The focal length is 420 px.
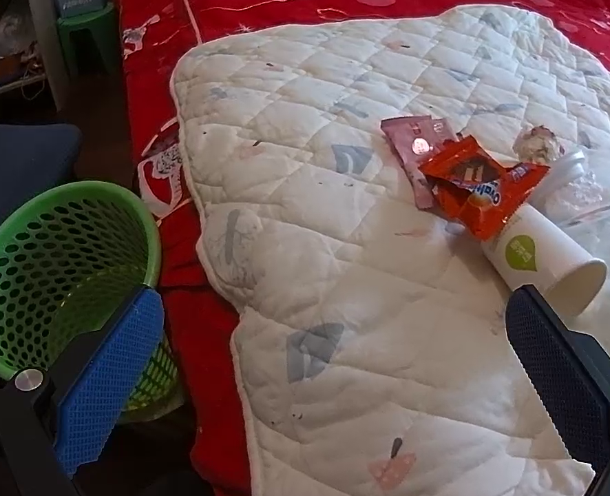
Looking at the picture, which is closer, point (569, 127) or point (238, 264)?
point (238, 264)

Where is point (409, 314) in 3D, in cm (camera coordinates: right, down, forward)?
(7.0, 4.7, 28.2)

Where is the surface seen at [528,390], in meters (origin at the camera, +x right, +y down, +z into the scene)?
(0.140, 0.099, 0.238)

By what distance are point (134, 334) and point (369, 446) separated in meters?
0.179

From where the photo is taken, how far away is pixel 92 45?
4.962 feet

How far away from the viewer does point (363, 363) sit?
0.264 m

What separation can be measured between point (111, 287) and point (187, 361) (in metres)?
0.337

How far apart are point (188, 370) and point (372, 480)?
190mm

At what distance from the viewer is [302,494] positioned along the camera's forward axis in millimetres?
229

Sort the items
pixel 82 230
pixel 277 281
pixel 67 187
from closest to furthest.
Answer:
pixel 277 281, pixel 67 187, pixel 82 230

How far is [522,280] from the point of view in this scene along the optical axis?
0.829 ft

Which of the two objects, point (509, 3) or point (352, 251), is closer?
point (352, 251)

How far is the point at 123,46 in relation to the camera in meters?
0.830

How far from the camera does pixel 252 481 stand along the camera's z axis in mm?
254

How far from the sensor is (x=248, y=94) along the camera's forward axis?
0.479m

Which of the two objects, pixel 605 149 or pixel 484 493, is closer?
pixel 484 493

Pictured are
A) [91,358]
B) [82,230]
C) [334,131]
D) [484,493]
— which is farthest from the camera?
[82,230]

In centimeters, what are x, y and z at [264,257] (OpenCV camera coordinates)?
(-3.1, 0.8, 32.2)

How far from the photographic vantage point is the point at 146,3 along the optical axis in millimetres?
956

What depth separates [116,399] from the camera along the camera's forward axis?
0.089 m

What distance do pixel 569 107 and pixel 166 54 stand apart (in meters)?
0.704

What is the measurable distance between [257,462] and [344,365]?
92 millimetres

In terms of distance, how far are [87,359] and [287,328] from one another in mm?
216
